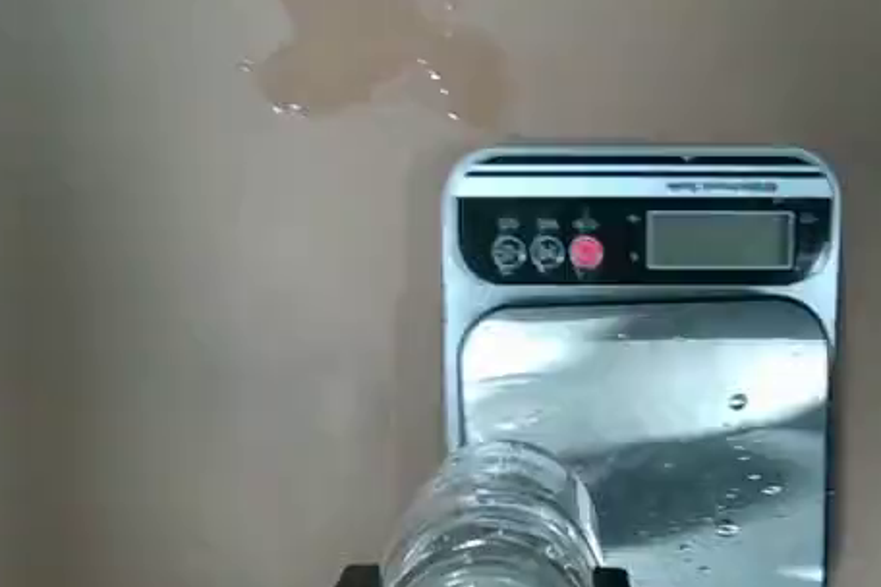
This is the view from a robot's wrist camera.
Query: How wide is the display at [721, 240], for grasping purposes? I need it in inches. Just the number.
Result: 0.8
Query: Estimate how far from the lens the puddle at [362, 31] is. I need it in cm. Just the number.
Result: 29.0
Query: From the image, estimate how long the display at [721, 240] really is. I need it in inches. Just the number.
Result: 2.1
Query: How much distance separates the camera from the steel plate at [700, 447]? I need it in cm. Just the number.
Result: 27.4
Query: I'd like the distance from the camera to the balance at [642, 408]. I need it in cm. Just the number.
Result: 27.3
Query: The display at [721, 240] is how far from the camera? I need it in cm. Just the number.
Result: 27.9
